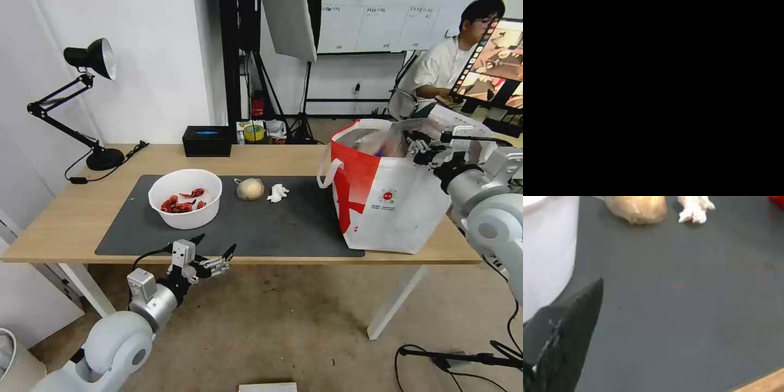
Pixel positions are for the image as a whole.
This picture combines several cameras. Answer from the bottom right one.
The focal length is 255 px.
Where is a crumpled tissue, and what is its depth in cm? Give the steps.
Location: (695, 201)
Endpoints: (678, 201), (710, 200)
Size in the image = √((710 - 678)² + (201 - 200)²) = 32 px
True size ≈ 5.4 cm
Distance from the camera = focal length · true size / size in the image = 255 · 5.4 / 32 = 43.0 cm
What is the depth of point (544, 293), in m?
0.229
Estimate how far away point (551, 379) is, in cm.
8.4
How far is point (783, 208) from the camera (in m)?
0.534
